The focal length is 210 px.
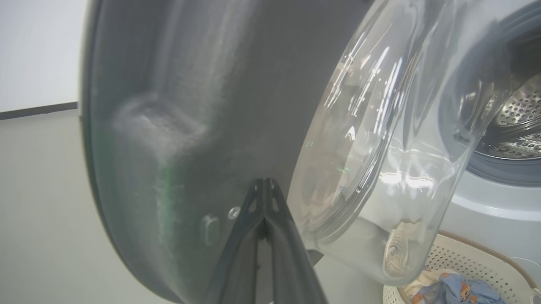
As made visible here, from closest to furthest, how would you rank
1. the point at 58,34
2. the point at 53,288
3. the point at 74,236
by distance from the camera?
the point at 53,288
the point at 74,236
the point at 58,34

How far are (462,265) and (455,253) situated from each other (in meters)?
0.04

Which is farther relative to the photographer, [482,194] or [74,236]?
[74,236]

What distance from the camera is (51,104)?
1.20 meters

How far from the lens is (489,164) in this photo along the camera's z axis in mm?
423

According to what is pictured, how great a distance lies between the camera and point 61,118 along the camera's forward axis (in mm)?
1188

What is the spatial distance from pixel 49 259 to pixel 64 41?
3.761 feet

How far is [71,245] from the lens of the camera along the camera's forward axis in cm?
59.9

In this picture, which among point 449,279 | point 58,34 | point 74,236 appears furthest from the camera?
point 58,34

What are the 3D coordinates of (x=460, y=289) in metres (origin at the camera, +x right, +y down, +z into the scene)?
(0.398, 0.268, 0.413)

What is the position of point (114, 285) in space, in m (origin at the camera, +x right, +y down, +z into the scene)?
(-0.418, 0.330, 0.536)

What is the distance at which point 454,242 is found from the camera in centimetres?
51.0

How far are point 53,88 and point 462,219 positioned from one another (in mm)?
1957

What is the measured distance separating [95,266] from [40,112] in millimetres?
1278

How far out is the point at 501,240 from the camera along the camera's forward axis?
0.47 meters

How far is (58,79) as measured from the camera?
44.95 inches

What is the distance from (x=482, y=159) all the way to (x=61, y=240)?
114.2cm

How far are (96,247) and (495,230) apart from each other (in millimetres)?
1068

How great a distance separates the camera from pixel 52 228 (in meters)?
0.63

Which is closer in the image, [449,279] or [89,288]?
[449,279]

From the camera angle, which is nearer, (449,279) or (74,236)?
(449,279)

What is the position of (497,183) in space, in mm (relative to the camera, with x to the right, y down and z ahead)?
(490, 47, 428)

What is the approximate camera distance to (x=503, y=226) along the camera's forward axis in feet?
1.46
